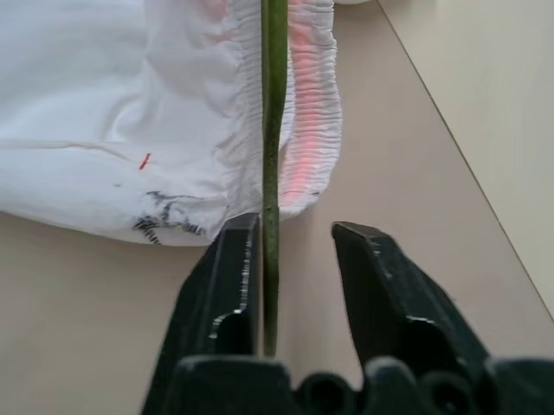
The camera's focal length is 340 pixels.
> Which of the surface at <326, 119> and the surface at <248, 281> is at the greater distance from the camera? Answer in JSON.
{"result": "surface at <326, 119>"}
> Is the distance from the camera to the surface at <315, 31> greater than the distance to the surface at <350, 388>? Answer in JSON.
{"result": true}
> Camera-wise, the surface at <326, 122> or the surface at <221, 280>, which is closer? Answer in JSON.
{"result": "surface at <221, 280>"}
